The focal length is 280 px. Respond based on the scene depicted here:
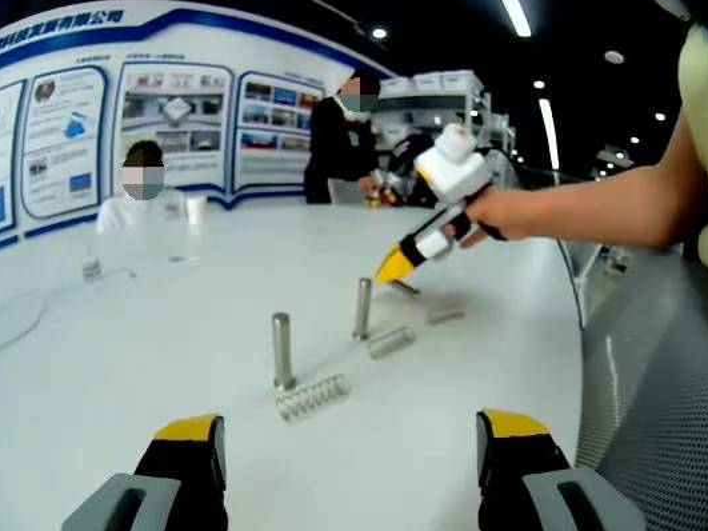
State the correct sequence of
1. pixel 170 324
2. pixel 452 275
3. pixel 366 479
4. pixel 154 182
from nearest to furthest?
1. pixel 366 479
2. pixel 170 324
3. pixel 452 275
4. pixel 154 182

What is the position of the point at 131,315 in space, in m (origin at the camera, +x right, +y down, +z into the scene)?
(-0.260, 0.054, 0.252)

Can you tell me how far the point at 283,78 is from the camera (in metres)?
2.178

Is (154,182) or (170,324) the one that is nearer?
(170,324)

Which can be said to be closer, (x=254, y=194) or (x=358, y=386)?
(x=358, y=386)

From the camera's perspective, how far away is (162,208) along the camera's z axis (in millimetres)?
1069

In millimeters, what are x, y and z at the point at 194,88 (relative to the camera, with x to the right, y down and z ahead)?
(-1214, -1403, 1622)

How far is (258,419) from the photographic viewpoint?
0.514ft

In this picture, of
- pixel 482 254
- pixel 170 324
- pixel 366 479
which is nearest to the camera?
pixel 366 479

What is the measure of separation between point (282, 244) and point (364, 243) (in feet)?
0.606

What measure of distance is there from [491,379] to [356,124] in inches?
68.69

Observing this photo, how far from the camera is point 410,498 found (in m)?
0.110

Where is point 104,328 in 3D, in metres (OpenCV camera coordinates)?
(-0.275, 0.064, 0.216)

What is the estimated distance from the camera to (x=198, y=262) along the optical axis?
44.4 centimetres

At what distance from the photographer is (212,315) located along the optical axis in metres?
0.278

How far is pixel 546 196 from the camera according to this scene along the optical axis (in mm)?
252

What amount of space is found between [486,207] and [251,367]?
277mm

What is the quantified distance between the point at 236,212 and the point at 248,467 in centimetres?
103.4

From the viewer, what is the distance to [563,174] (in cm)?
331.8

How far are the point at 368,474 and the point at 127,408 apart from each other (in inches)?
6.77

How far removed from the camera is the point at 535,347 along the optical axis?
260 millimetres

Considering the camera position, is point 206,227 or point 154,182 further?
point 154,182

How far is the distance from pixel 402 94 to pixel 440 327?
276.8 centimetres
